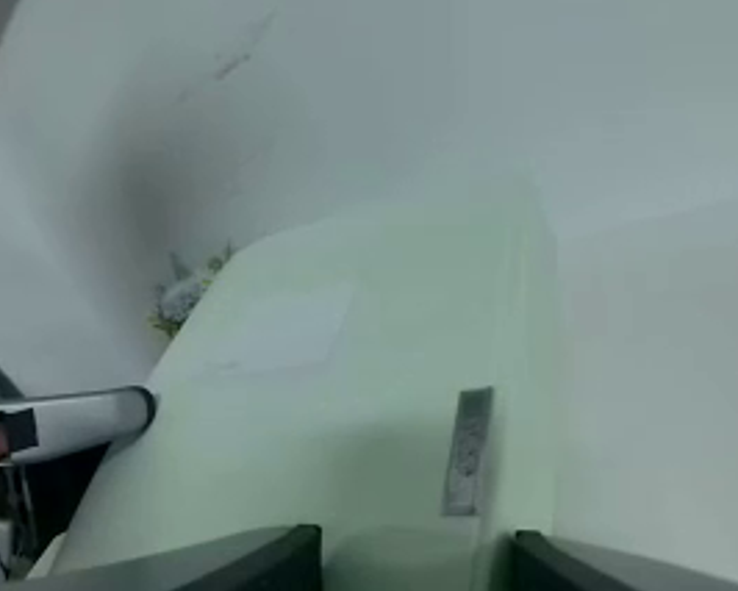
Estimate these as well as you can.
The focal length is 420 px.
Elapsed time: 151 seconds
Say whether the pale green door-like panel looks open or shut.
The pale green panel looks shut.
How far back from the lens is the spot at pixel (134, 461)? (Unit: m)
~0.174 m.
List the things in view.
Pale green panel, metal plate, sheet of paper, flowers, tube-like object, gripper fingers, wall
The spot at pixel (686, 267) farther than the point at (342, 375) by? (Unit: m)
~0.098 m.
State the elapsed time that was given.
The elapsed time given is 151 seconds.
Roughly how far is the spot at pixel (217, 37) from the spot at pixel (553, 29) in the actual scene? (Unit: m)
~0.310 m.
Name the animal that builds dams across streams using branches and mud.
The beaver builds dams across streams using branches and mud.
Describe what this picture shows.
A blurry, tilted view from a gripper camera shows a pale green door-like panel with a grey metal plate, set against whitish walls with some flowers and a light-coloured tube-like object at the left.
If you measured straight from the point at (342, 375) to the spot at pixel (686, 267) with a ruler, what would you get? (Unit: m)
~0.267 m.
